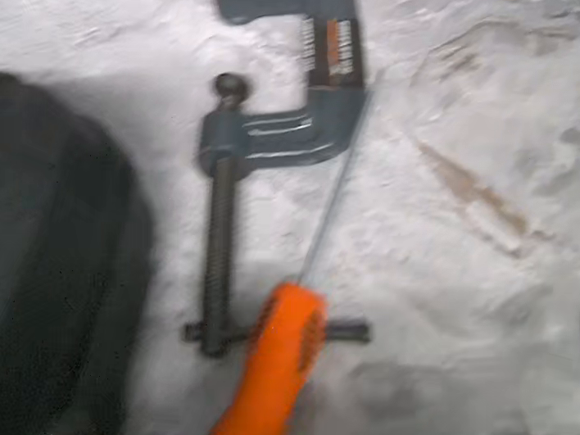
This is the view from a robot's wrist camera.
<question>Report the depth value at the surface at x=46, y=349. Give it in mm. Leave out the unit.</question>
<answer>146</answer>
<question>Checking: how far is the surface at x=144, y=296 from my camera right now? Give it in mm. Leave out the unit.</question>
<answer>185</answer>
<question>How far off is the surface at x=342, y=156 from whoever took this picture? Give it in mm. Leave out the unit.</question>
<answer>194</answer>
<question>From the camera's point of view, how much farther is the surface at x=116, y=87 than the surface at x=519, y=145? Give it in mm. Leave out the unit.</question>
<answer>64</answer>
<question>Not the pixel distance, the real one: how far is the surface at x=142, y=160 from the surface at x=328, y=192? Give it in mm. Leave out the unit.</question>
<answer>77</answer>
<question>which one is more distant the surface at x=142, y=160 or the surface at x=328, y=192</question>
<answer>surface at x=142, y=160</answer>
